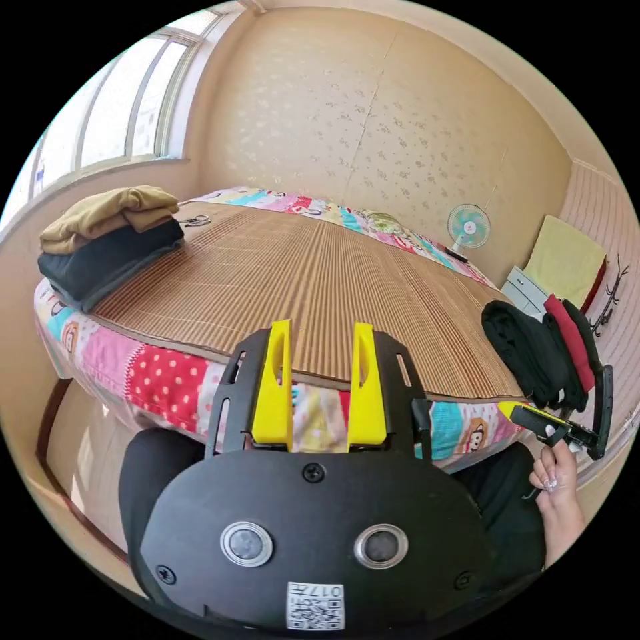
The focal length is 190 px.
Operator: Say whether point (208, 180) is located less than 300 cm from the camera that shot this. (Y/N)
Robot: Y
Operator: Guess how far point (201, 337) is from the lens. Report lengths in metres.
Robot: 0.213 m
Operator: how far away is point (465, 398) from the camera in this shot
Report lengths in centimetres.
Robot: 24.4 cm
